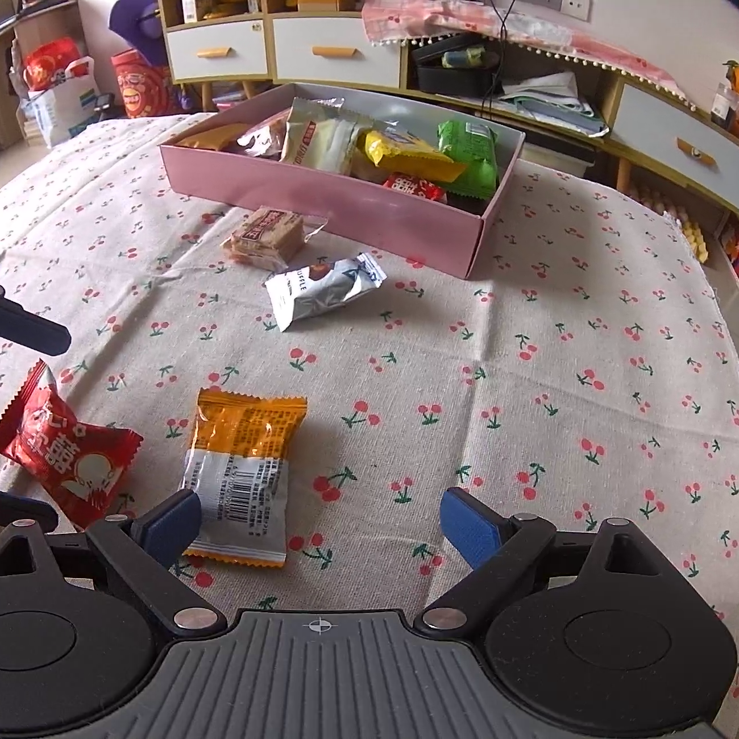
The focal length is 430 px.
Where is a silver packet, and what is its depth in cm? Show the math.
Position in the image: (320, 290)
Edge pixels: (272, 306), (376, 262)
Apparent size = sqrt((376 - 272)**2 + (306 - 262)**2) = 113 px
Real size ~ 6.2 cm
Distance from the camera = focal length * real size / apparent size = 430 * 6.2 / 113 = 23.6 cm
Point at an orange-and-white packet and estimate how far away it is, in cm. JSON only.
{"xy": [240, 472], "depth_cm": 16.1}
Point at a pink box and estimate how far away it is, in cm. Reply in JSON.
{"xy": [320, 199], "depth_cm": 25.2}
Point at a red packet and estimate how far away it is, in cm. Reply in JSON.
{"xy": [64, 448], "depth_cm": 15.4}
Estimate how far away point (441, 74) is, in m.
0.79
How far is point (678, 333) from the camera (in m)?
0.21
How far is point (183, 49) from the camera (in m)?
0.96
